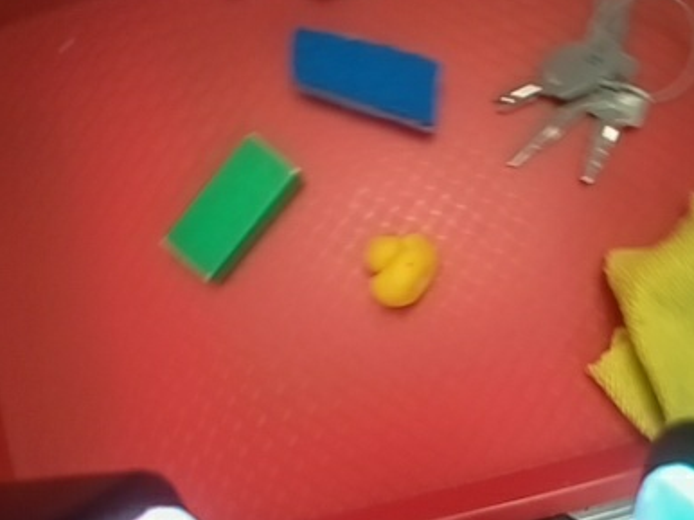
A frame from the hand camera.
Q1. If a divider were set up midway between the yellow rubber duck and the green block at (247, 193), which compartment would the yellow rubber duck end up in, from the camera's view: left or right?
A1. right

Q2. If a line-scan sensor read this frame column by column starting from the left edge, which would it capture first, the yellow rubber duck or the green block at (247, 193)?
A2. the green block

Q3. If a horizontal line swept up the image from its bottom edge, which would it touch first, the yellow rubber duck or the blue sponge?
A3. the yellow rubber duck

